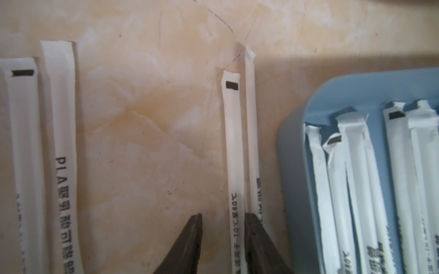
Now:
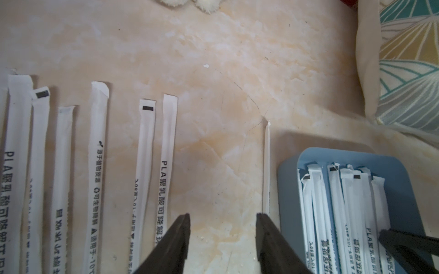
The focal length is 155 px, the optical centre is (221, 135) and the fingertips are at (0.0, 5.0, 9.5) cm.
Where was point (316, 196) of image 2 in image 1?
[355, 170]
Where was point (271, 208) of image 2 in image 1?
[266, 201]
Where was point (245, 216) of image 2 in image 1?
[220, 221]
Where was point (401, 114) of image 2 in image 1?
out of view
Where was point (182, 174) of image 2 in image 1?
[103, 172]
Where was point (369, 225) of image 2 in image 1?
out of view
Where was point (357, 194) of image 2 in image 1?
out of view
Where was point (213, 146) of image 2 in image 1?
[152, 116]
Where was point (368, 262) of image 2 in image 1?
out of view
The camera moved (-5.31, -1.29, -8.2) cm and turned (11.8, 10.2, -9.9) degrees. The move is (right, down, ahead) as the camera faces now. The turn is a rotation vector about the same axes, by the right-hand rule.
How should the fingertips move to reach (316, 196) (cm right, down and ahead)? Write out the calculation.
In image 1: (355, 170)
Lens distortion: small, but non-square pixels can throw off triangulation
Estimated depth ≈ 19.2 cm
Right of the camera ≈ 11.8 cm
Down from the camera ≈ 7.1 cm
Offset = (right, down, depth) - fingertips = (11.8, 7.1, 19.2) - (0.0, 5.0, 9.5) = (11.8, 2.1, 9.7) cm
Would the fingertips close on that exact spot? no
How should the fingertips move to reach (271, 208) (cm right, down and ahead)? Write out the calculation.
In image 1: (266, 201)
Lens distortion: small
Without the rotation = (266, 201) rotated by (-11.8, -10.2, 9.9) degrees = (225, 245)
Parallax in x = 225 - 271 = -46 px
Pixels from centre = 225 - 221 = 4 px
Depth = (focal length · move right - pixels from centre · move ahead) / parallax = (155 · (-5.31) - 4 · (-8.2)) / (-46) = (-823.05 - (-32.8)) / (-46) = -790.25 / (-46) = 17.2 cm
Right of the camera ≈ 5.6 cm
Down from the camera ≈ 7.6 cm
Offset = (right, down, depth) - fingertips = (5.6, 7.6, 17.2) - (0.0, 5.0, 9.5) = (5.6, 2.6, 7.7) cm
Would the fingertips close on that exact spot? no
